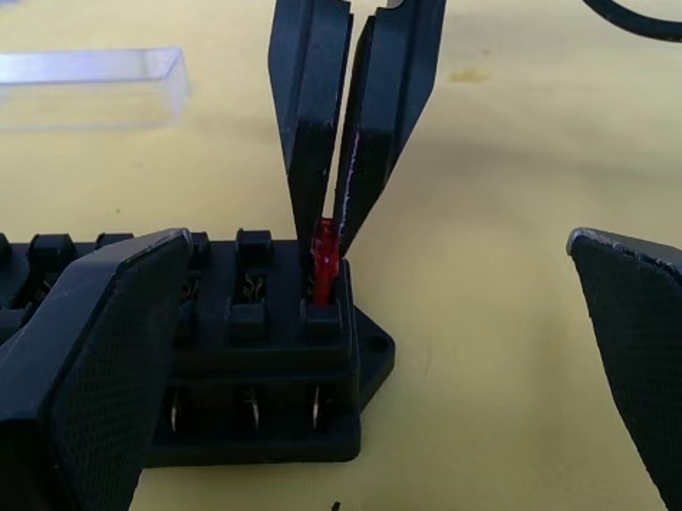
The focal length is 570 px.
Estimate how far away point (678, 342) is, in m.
0.07
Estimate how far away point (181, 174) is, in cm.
21.6
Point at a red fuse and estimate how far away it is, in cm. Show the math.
Pixel: (325, 246)
Edge pixels: (325, 218), (325, 305)
Span in the image = 305 - 218 = 87 px
True span ~ 1.8 cm
Depth = focal length * true span / span in the image = 570 * 1.8 / 87 = 11.8 cm
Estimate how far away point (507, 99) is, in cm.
25.9
